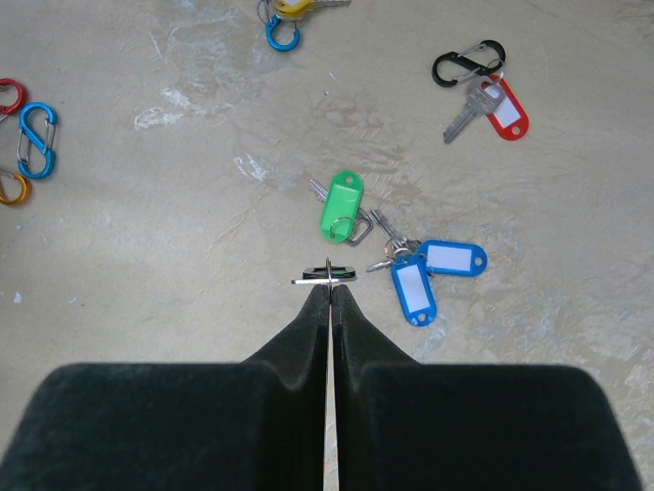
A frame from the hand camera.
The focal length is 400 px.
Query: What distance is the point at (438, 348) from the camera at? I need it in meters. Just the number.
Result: 0.271
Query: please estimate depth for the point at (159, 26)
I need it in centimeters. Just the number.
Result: 27.5
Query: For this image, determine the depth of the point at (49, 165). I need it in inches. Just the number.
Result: 10.5
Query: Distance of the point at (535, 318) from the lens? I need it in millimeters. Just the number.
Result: 272
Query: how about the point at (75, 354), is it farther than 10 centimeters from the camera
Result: yes
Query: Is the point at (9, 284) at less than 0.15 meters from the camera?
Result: no
